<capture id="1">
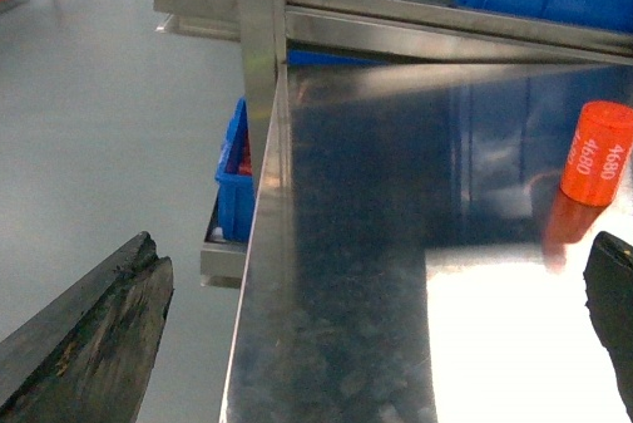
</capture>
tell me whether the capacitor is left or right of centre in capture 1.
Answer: right
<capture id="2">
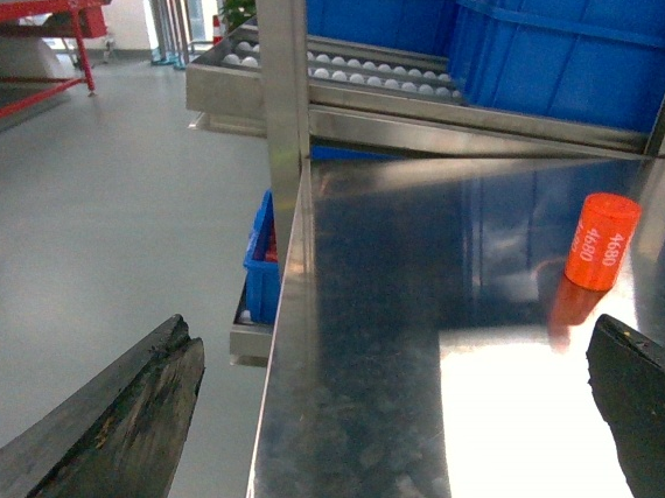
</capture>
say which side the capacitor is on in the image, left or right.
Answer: right
